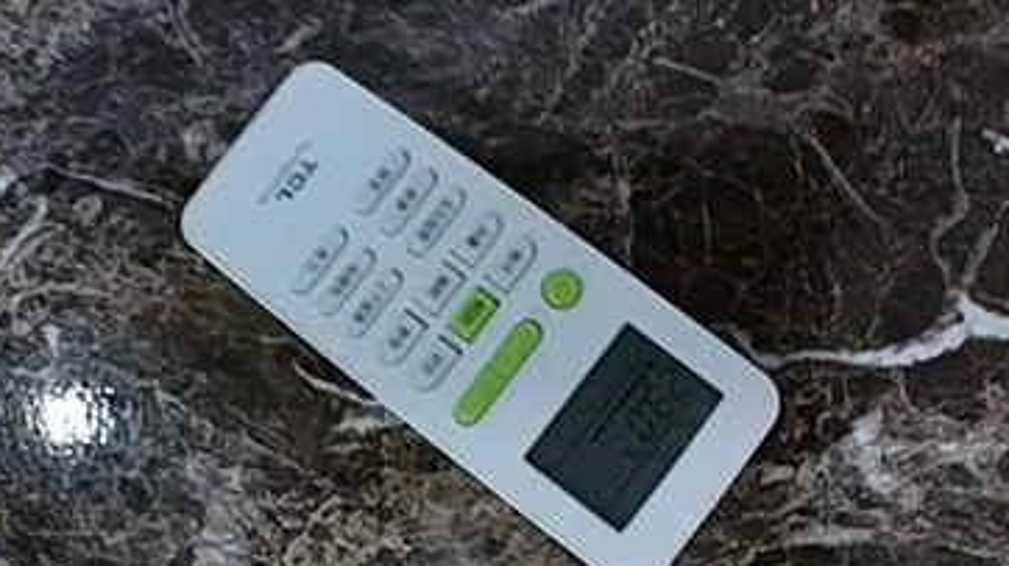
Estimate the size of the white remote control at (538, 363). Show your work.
Real size ≈ 13.8 cm
Edges: (240, 134), (717, 501)
Size in pixels = √((717 - 240)² + (501 - 134)²) = 602 px
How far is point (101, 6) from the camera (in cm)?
26.3
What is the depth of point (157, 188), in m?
0.247
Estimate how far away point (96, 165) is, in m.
0.253
